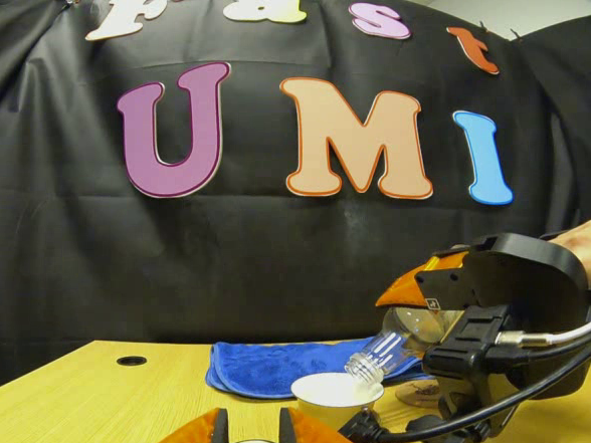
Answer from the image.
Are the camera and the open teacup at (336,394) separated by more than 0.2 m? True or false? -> true
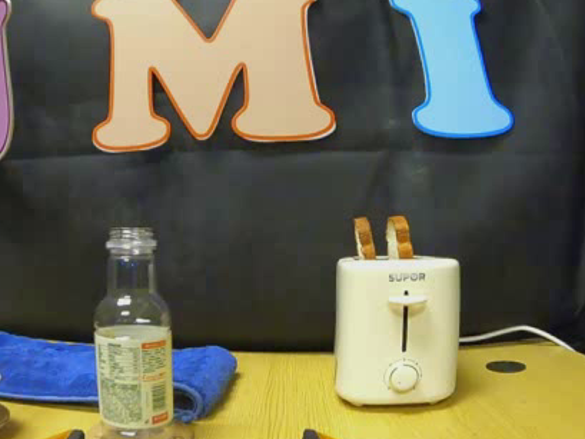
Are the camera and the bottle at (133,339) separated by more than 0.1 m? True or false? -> true
